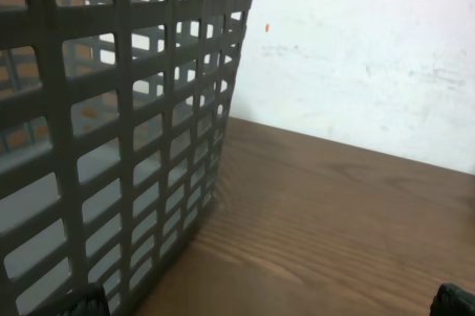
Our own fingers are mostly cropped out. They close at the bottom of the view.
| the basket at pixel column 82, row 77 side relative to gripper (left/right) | Left |
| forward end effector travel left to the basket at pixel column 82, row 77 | 0.057 meters |
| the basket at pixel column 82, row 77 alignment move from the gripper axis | 0.067 meters left and 0.052 meters up |
